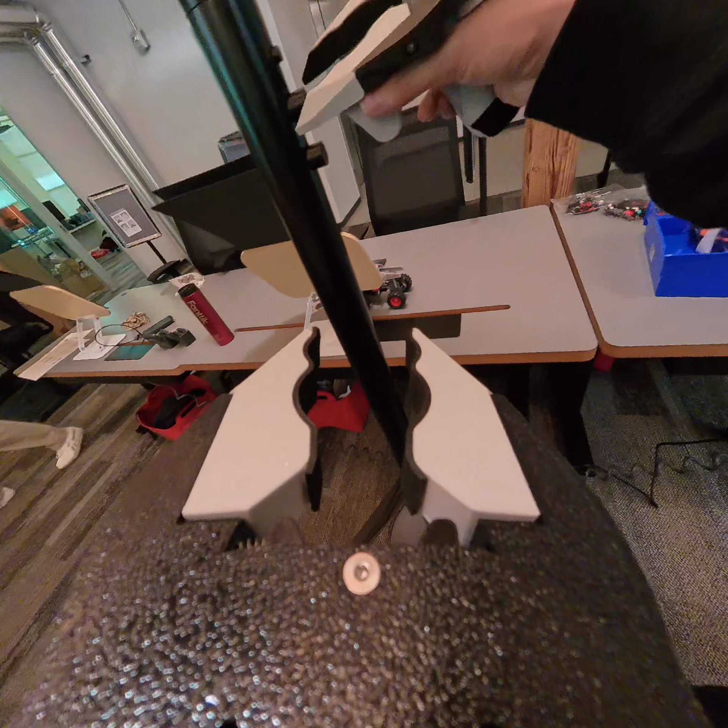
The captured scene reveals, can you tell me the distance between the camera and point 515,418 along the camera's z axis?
86 millimetres

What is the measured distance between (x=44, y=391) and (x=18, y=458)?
2.927ft

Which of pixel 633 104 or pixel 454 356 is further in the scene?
pixel 454 356

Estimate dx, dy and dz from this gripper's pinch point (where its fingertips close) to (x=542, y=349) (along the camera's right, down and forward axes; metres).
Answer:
(0.380, -0.017, 0.498)

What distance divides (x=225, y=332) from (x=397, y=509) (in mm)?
931

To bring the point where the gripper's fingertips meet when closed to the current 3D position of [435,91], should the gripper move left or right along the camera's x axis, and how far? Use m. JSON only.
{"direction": "right", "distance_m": 0.054}

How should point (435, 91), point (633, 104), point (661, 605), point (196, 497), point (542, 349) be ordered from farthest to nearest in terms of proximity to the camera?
point (661, 605), point (542, 349), point (435, 91), point (633, 104), point (196, 497)

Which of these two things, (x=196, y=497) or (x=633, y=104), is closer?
(x=196, y=497)

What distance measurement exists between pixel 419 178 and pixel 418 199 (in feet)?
0.280

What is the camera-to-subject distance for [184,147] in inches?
140.18

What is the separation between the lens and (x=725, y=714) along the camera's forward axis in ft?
1.297

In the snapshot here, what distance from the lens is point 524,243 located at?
0.958 m

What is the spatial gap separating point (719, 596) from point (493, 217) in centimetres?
130.4

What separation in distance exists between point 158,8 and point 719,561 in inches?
200.32

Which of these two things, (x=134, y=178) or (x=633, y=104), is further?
(x=134, y=178)

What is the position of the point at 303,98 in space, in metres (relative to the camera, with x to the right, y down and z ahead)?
(-0.046, -0.204, 0.234)

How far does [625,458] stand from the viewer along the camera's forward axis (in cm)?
111.2

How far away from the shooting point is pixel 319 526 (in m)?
1.258

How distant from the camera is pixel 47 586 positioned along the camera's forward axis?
142.5 centimetres

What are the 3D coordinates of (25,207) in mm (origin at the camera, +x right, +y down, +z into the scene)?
(-4549, -2098, 4106)

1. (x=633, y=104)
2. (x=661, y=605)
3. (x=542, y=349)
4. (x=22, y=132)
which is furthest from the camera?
(x=22, y=132)

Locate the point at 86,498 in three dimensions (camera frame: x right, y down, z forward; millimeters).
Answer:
(-1600, 776, 1759)

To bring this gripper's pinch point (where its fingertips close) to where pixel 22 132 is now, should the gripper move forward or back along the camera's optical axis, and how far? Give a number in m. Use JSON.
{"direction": "forward", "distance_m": 3.033}

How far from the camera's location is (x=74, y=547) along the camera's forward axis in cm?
153.7

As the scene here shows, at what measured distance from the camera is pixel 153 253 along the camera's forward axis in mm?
4277

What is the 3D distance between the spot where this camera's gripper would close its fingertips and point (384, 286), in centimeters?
79.3

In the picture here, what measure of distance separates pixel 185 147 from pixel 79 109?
1.061 meters
